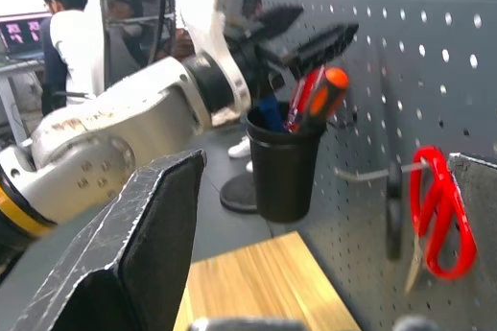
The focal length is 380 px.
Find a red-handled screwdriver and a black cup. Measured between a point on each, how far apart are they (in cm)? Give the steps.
Red-handled screwdriver: pixel (329, 91), depth ≈ 34.1 cm
Black cup: pixel (282, 155), depth ≈ 37.3 cm
Offset in the image plane ≈ 7.5 cm
Depth offset = 37.3 − 34.1 = 3.2 cm
Total distance = √(offset in the image plane² + depth offset²) = √(7.5² + 3.2²) = 8.2 cm
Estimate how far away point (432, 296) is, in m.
0.325
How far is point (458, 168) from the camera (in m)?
0.106
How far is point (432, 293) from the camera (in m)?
0.324
